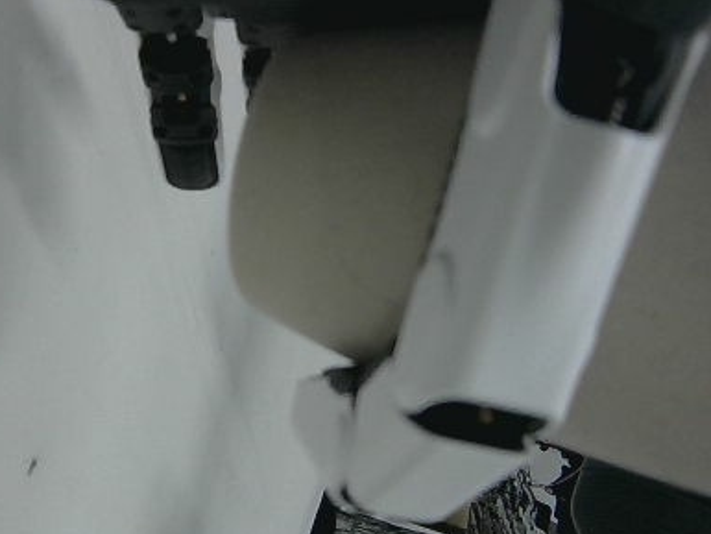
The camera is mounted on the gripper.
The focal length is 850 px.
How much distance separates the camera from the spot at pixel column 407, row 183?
The camera sees the spot at pixel column 407, row 183 at a depth of 95 millimetres.
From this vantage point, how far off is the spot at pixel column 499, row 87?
The estimated depth of the spot at pixel column 499, row 87 from the camera is 78 millimetres.
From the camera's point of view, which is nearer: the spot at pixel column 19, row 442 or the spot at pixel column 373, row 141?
In this photo, of the spot at pixel column 19, row 442 and the spot at pixel column 373, row 141, the one closer to the camera is the spot at pixel column 373, row 141.
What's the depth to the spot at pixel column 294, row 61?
From the viewpoint of this photo, the spot at pixel column 294, row 61 is 103 millimetres away.
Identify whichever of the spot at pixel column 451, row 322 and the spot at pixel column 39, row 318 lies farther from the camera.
Given the spot at pixel column 451, row 322 and the spot at pixel column 39, row 318, the farther one from the lens is the spot at pixel column 39, row 318.
